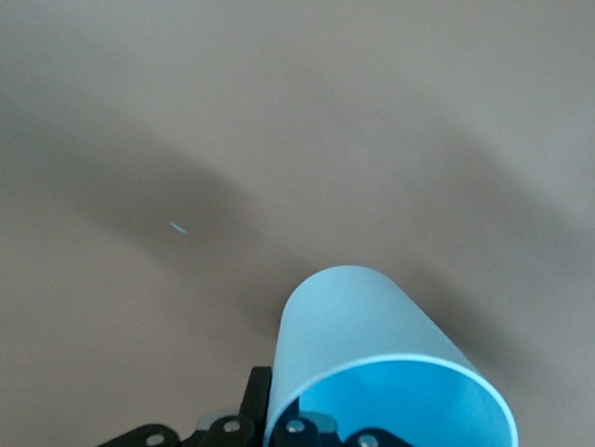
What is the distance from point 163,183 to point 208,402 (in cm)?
20.7

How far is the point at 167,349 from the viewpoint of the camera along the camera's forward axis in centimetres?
38.9

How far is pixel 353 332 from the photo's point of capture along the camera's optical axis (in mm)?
131

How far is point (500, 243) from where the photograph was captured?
1.302 feet

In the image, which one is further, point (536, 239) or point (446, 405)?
point (536, 239)

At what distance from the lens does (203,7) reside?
0.332 meters

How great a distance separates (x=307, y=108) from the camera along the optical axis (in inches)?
13.95

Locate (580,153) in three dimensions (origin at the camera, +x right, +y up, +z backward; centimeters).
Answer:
(25.0, 6.2, -38.4)

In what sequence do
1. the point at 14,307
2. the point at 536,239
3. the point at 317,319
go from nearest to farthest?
the point at 317,319
the point at 14,307
the point at 536,239

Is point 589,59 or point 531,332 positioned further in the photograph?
point 531,332

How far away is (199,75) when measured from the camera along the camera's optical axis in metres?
0.342

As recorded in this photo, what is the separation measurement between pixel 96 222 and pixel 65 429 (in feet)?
0.663

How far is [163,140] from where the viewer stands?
350mm

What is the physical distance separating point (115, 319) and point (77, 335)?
3.7cm

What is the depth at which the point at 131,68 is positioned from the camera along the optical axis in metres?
0.336

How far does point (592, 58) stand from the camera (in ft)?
1.202

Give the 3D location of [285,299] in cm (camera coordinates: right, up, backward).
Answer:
(-1.1, -6.8, -38.9)

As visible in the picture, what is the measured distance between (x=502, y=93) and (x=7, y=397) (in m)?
0.505

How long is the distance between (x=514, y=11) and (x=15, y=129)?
0.400 m

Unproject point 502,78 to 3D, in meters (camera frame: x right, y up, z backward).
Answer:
(0.169, 0.119, -0.363)

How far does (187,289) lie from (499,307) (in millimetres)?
291

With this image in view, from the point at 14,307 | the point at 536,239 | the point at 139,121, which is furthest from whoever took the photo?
the point at 536,239

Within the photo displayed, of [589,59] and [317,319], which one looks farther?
[589,59]
